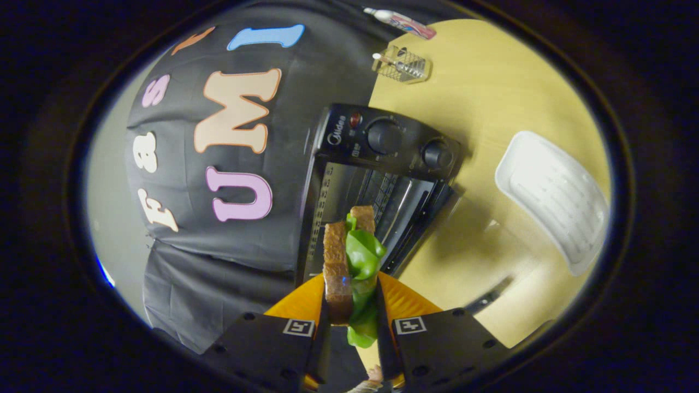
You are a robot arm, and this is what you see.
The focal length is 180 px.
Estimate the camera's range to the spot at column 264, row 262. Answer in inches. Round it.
Maybe 36 in.
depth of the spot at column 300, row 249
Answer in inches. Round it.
Estimated at 9 in.
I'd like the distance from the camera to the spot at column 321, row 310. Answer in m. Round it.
I'd say 0.08 m.
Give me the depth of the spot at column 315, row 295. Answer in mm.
Around 95 mm.
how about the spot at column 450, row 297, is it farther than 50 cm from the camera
No.
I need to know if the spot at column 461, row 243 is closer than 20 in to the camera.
Yes.
